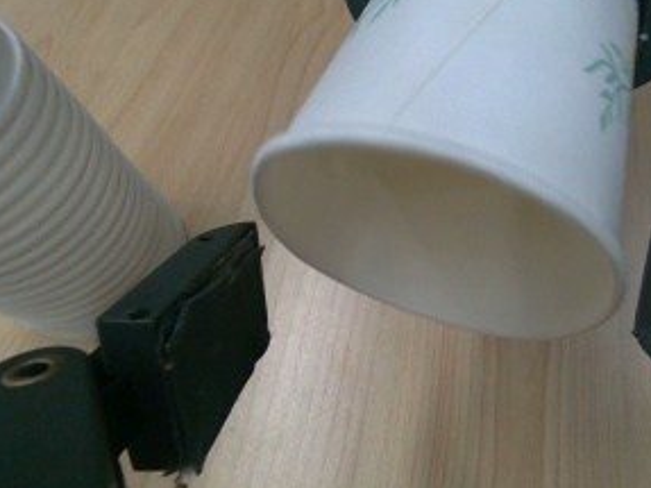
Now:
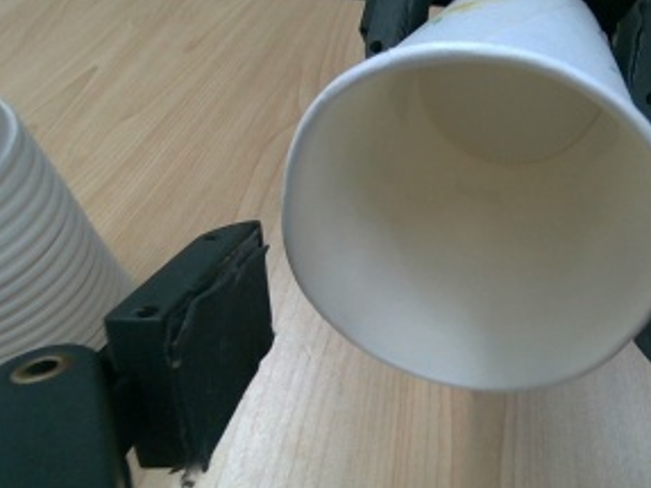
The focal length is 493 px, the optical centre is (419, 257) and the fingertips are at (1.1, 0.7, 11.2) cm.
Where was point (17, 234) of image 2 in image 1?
[44, 170]
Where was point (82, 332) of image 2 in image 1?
[126, 264]
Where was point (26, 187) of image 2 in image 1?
[43, 118]
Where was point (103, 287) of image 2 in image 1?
[140, 214]
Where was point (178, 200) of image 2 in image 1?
[205, 114]
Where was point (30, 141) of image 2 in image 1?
[39, 65]
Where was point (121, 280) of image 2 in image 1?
[158, 204]
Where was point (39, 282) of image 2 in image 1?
[76, 217]
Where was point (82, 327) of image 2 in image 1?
[126, 259]
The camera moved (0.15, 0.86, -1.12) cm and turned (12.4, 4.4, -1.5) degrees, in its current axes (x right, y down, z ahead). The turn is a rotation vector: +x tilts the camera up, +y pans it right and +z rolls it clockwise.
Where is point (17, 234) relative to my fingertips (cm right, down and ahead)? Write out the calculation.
In image 1: (44, 170)
Lens distortion: small
Corrected for the turn = (44, 170) rotated by (-12.4, -4.4, 1.5) degrees = (-11, 265)
Parallax in y = 265 - 234 = 31 px
Pixels from centre = 265 - 257 = 8 px
Depth = (focal length * move down - pixels from centre * move ahead) / parallax = (493 * 0.86 - 8 * (-1.12)) / 31 = (423.98 - (-8.96)) / 31 = 432.94 / 31 = 14.0 cm
Right of the camera: about -11.6 cm
Down from the camera: about -0.7 cm
Offset = (right, down, depth) - fingertips = (-11.6, -0.7, 14.0) - (1.1, 0.7, 11.2) = (-12.7, -1.4, 2.8) cm
Between the fingers? no
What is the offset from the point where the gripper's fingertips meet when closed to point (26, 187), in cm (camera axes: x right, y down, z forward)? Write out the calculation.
In image 1: (43, 118)
Lens distortion: small
Corrected for the turn = (43, 118) rotated by (-12.4, -4.4, 1.5) degrees = (-1, 213)
Parallax in x = -1 - 26 = -27 px
Pixels from centre = -1 - 419 = -420 px
Depth = (focal length * move right - pixels from centre * move ahead) / parallax = (493 * 0.15 - (-420) * (-1.12)) / (-27) = (73.95 - 470.4) / (-27) = -396.45 / (-27) = 14.7 cm
Right of the camera: about -11.9 cm
Down from the camera: about -2.1 cm
Offset = (right, down, depth) - fingertips = (-11.9, -2.1, 14.7) - (1.1, 0.7, 11.2) = (-13.0, -2.8, 3.5) cm
Between the fingers? no
